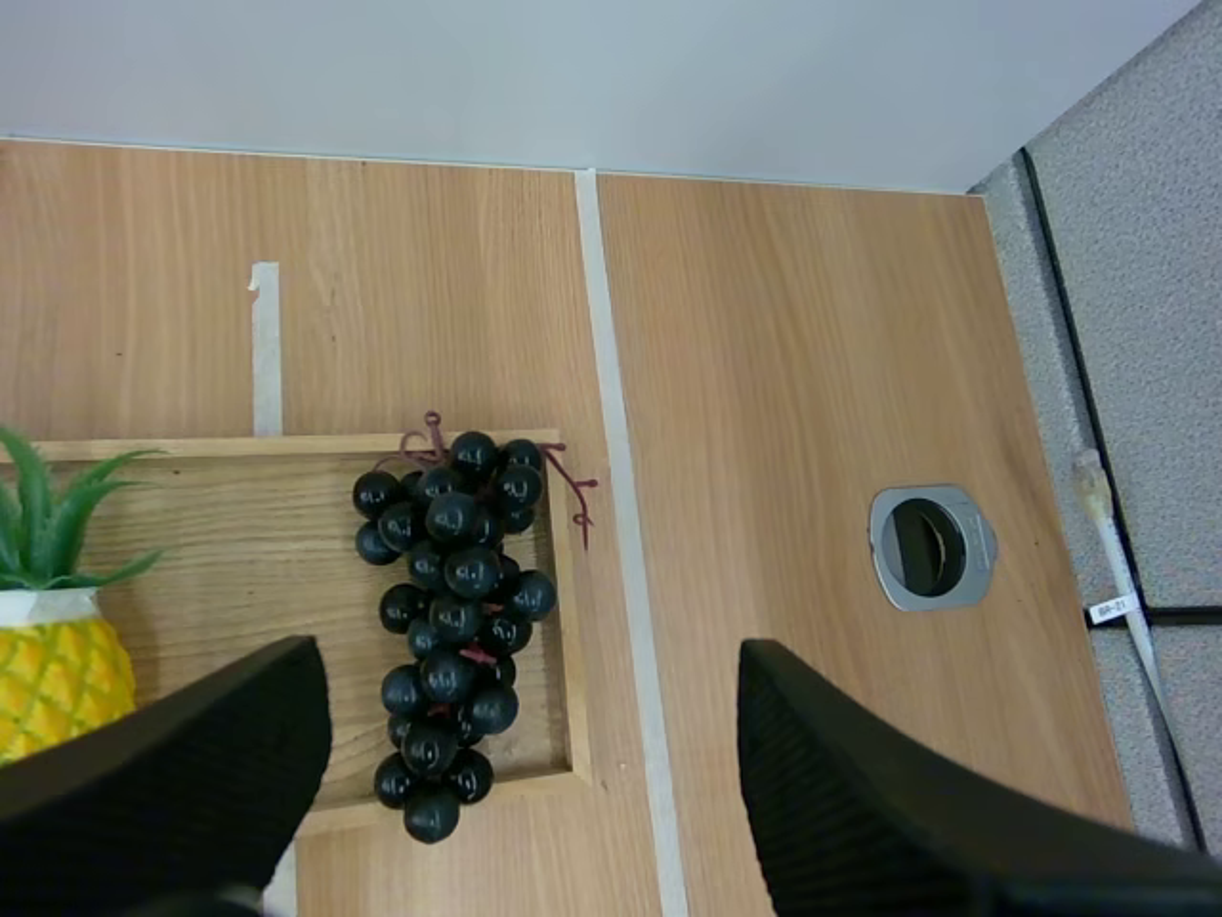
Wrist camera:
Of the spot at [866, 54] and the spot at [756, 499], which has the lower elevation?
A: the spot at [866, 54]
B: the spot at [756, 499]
B

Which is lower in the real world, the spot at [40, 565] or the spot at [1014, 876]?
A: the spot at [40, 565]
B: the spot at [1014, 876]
A

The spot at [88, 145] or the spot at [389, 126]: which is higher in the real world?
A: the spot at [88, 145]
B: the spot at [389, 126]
B

